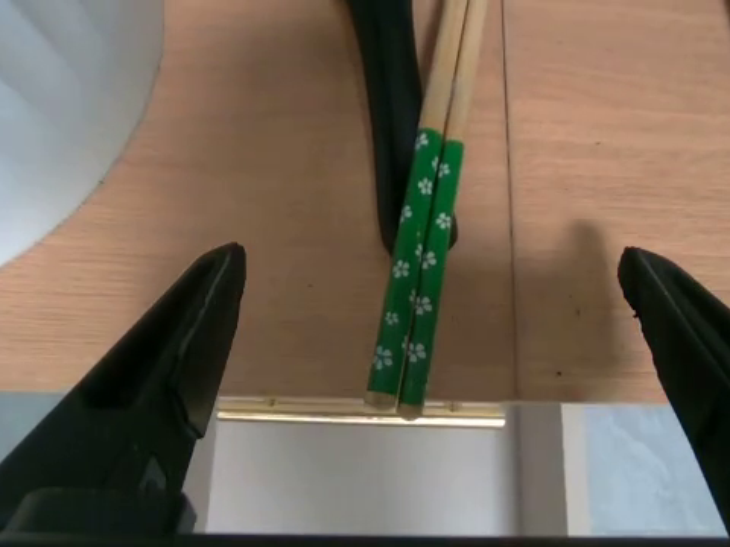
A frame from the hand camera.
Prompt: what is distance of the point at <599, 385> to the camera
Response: Estimated at 14.3 cm.

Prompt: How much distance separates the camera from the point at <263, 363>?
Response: It's 15.0 cm away.

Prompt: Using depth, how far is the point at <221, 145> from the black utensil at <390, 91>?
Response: Straight line: 5.9 cm.

